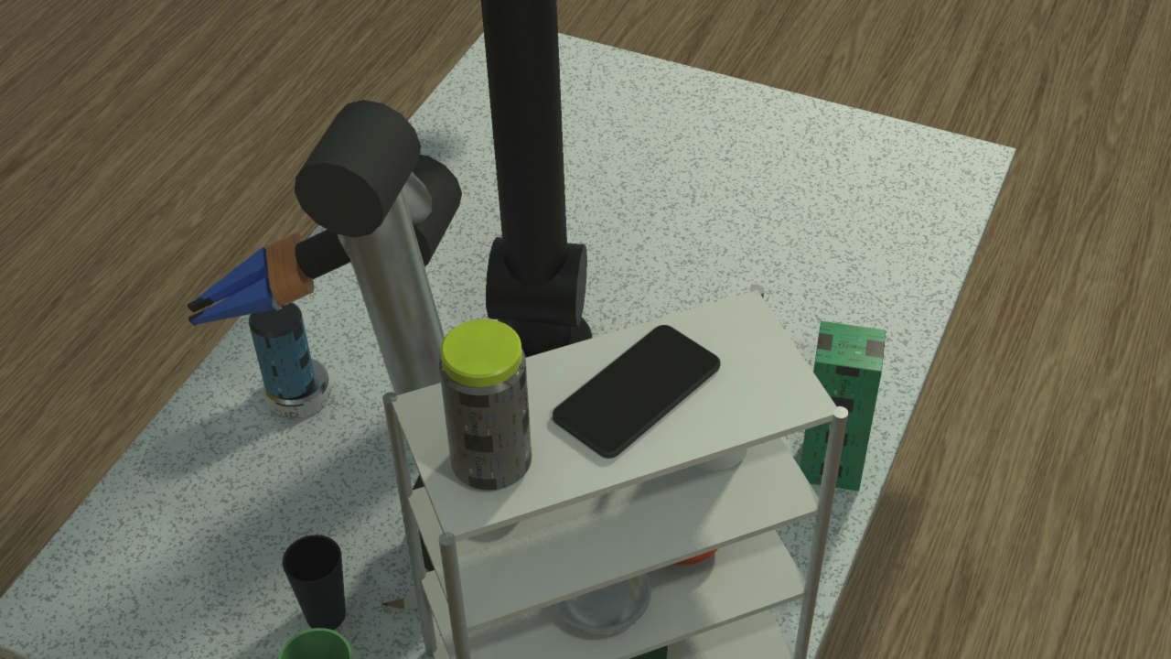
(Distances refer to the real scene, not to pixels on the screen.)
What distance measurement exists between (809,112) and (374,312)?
1.10 meters

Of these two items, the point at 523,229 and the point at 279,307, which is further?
the point at 523,229

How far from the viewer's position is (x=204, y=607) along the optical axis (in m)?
1.75

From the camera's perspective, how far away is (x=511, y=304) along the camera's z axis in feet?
6.18

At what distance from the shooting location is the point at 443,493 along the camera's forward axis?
1.31 metres

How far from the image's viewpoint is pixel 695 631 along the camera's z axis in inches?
60.79

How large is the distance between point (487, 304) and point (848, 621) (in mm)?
1002

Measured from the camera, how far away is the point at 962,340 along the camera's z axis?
9.769 feet

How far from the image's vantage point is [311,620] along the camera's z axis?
1.71 m

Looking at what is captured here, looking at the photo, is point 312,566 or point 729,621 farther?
point 312,566

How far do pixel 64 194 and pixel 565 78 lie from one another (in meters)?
1.43

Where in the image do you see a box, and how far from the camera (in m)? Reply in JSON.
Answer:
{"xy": [850, 388], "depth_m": 1.727}

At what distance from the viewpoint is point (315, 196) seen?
1384 mm

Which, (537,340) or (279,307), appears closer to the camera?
(279,307)

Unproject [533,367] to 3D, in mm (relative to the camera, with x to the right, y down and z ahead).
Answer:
(-49, 36, 1414)

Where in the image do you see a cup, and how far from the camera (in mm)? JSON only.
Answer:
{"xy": [321, 593], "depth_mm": 1659}

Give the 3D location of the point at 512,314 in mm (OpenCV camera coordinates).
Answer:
(-92, -19, 1899)

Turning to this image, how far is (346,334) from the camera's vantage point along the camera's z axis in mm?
2056

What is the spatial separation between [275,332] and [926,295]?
89.7cm
